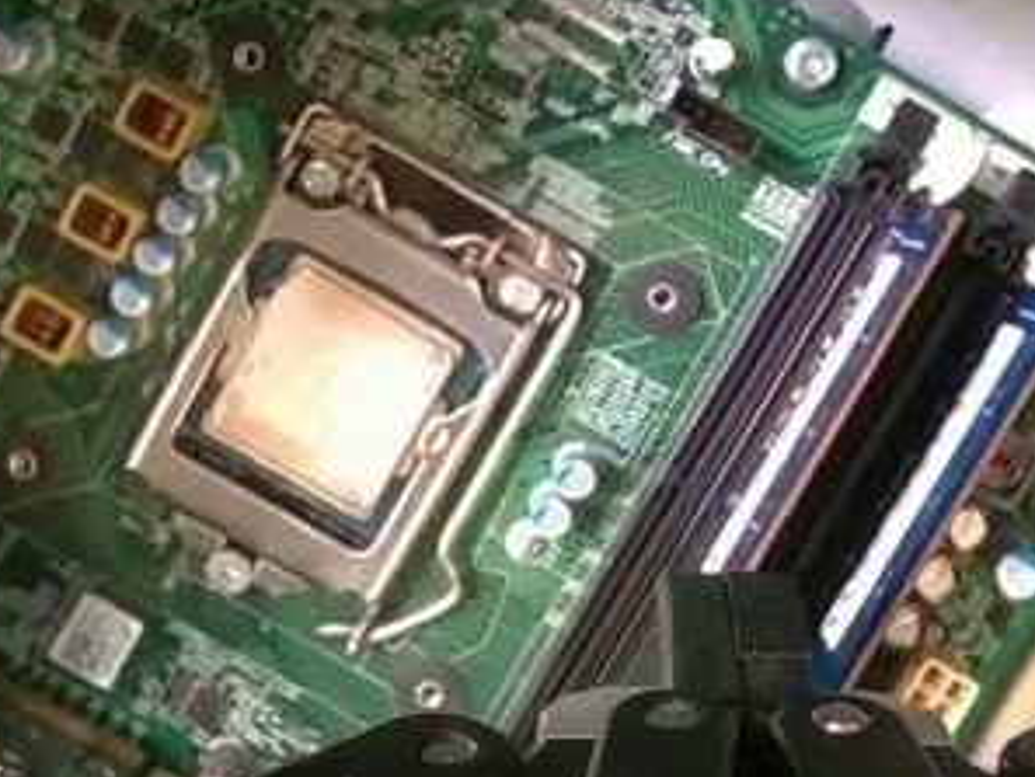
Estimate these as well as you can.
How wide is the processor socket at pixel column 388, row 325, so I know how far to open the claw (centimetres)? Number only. 5
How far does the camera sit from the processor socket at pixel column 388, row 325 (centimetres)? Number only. 21
